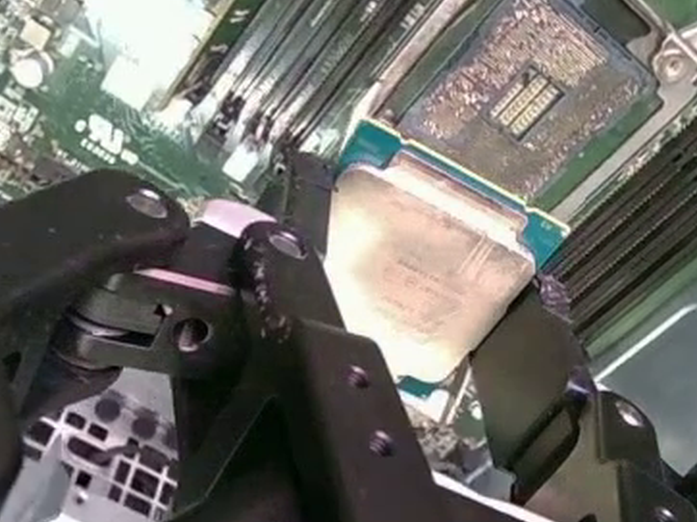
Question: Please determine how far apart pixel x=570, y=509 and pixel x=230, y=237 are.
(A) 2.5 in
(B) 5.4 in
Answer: A

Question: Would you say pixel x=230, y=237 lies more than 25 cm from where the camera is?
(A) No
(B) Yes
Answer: A

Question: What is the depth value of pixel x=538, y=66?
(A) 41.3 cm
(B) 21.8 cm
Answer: B

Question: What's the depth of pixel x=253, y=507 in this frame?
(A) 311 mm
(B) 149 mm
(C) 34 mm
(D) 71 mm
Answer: D

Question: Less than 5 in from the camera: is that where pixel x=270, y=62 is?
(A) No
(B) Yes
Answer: A

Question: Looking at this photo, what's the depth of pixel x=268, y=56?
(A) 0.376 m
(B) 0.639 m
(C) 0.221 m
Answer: C

